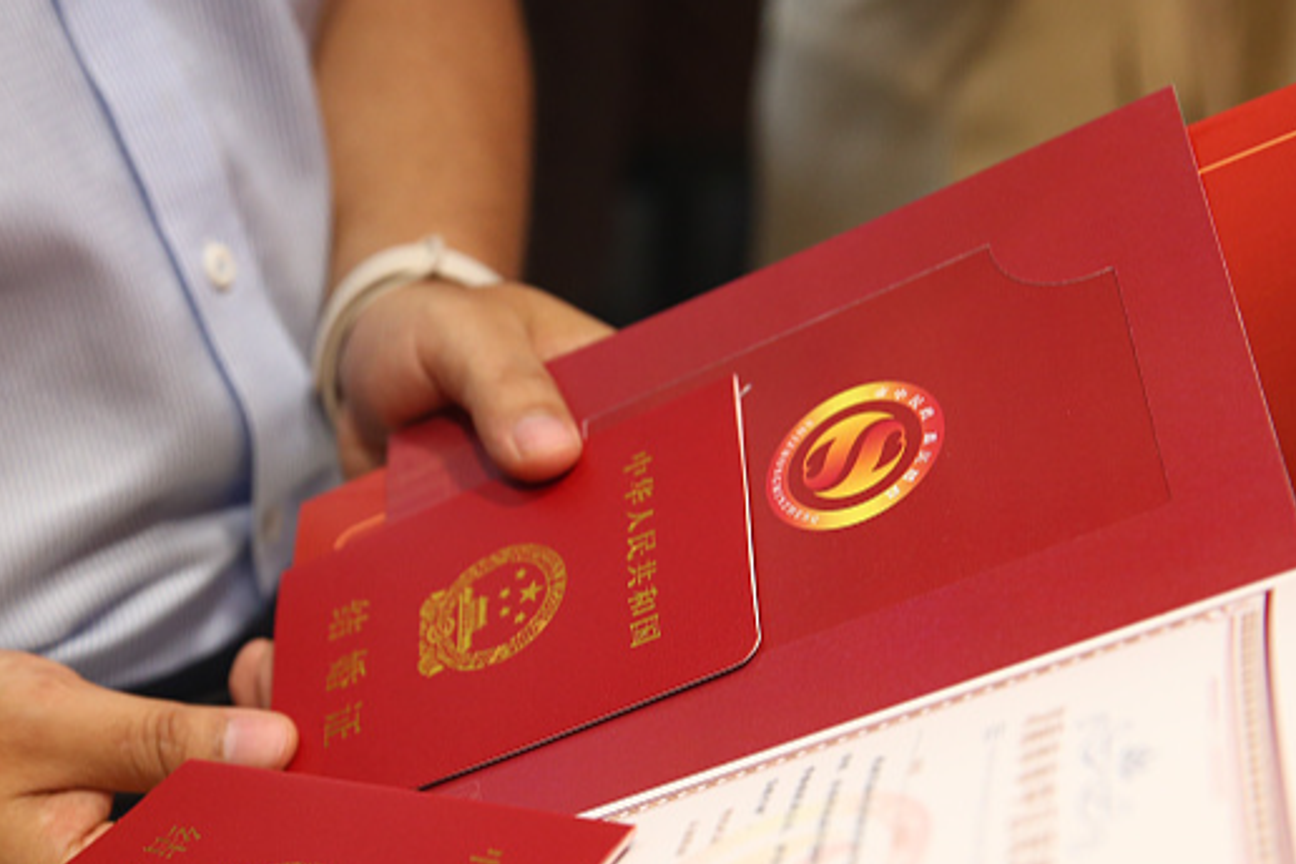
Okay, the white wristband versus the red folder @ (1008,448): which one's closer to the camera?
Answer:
red folder
